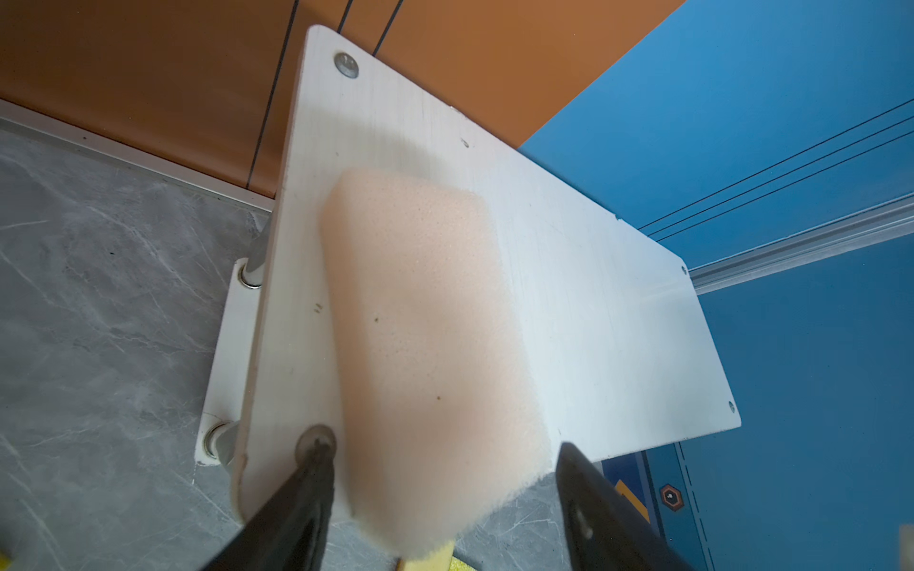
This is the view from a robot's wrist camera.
[request] Ignore everything else; how wide is the pale sponge at x=445, y=433?
[reply] My estimate is 7.0 cm.
[request] What's the camera's distance to the pale sponge at x=445, y=433?
[reply] Around 9.8 cm.
